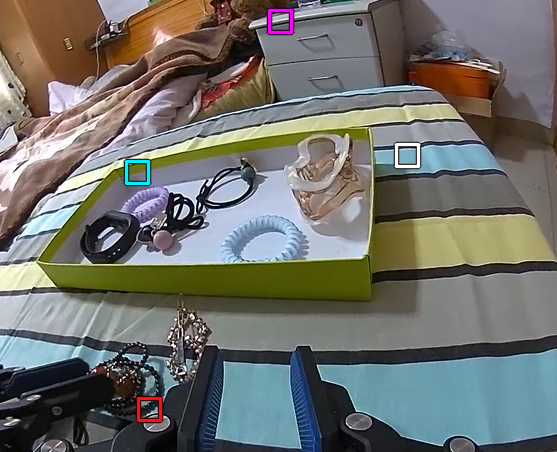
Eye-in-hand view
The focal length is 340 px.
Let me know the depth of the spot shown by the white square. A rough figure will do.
It's 28 centimeters away.
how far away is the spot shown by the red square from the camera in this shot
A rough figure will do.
The depth is 16 centimeters.
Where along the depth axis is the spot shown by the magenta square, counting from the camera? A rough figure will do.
94 centimeters, roughly.
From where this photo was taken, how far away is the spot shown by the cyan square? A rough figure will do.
Approximately 35 centimeters.
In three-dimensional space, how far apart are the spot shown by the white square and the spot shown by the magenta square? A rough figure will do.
roughly 88 centimeters
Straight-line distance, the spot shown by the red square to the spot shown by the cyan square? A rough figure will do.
27 centimeters
